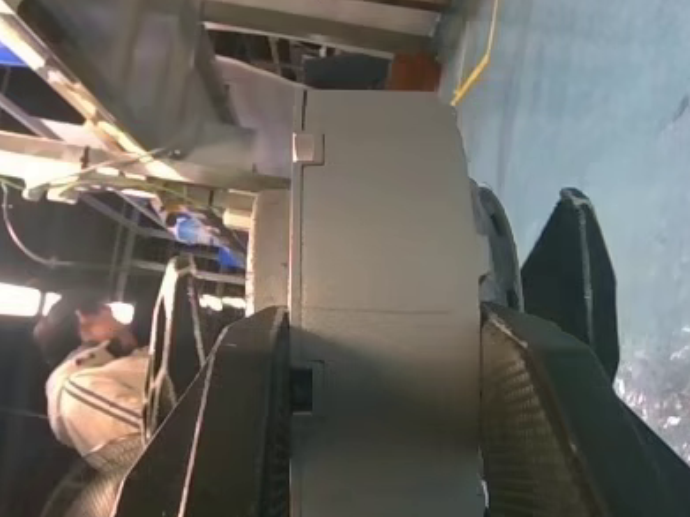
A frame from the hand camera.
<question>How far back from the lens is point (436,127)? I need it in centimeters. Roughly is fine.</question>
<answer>10 centimeters</answer>
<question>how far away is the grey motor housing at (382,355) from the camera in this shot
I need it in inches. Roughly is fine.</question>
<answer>4 inches</answer>
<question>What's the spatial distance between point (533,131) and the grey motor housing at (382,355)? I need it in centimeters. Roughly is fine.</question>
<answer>42 centimeters</answer>
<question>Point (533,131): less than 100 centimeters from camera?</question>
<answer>yes</answer>
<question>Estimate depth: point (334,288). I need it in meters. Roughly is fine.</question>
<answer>0.09 meters</answer>
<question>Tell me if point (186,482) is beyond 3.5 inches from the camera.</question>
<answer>no</answer>
